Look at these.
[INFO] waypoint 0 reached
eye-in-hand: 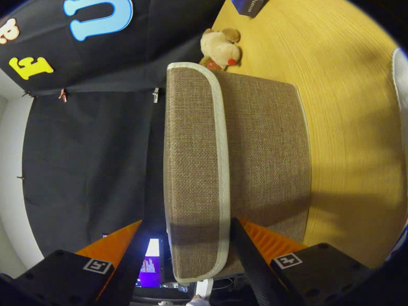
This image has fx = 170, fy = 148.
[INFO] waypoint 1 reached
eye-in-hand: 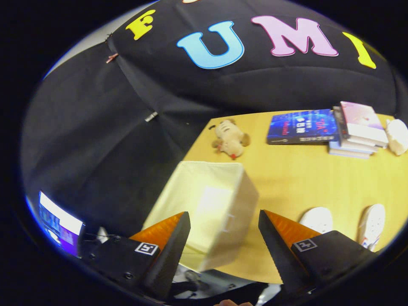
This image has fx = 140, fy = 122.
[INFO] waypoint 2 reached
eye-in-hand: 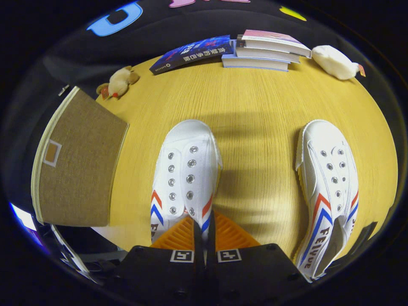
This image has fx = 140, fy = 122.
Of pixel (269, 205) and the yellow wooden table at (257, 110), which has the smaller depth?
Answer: Pixel (269, 205).
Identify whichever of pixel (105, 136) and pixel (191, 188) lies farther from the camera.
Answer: Pixel (105, 136).
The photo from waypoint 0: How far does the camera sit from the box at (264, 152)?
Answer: Approx. 17.1 centimeters.
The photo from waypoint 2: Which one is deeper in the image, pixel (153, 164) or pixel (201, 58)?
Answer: Pixel (201, 58).
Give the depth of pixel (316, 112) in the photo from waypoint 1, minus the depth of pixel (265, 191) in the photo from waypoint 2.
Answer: 23.9 centimeters.
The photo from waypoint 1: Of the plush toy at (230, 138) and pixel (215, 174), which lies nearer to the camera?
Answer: Pixel (215, 174).
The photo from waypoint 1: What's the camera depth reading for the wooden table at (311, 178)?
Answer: Approx. 31.0 centimeters.
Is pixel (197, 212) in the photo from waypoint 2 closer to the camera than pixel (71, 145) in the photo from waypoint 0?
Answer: Yes.
